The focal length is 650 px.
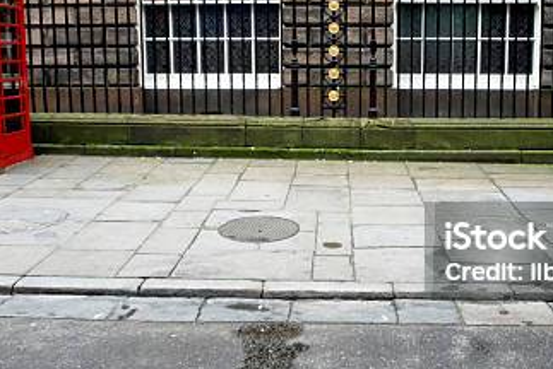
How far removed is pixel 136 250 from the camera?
5487 mm

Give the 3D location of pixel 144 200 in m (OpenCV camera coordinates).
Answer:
(-1.37, 0.16, 7.00)

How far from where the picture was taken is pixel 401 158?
8645mm

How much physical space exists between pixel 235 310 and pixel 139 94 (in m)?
8.60

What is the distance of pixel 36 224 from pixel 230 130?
10.9 feet

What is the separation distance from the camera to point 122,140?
916 cm

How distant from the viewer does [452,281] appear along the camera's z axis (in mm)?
4700

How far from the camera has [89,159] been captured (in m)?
9.00

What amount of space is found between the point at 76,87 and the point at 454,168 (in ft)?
25.9

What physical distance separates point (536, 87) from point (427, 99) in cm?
210

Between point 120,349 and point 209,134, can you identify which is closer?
point 120,349

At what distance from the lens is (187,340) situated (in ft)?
13.3

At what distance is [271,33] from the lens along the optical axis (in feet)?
41.1

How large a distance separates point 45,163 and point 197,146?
1.97m

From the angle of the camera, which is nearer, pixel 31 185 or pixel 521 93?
pixel 31 185

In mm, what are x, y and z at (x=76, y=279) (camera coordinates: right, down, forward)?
(-1430, 673, 4894)

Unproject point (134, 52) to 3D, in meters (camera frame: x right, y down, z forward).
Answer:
(-2.72, -2.57, 12.65)

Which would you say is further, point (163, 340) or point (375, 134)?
point (375, 134)

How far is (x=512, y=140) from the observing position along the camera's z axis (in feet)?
27.7

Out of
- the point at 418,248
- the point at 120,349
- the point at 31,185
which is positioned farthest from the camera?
the point at 31,185

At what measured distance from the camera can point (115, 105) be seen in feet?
40.7

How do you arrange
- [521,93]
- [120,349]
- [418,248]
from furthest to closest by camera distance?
[521,93], [418,248], [120,349]

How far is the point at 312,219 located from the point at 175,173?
8.43 ft
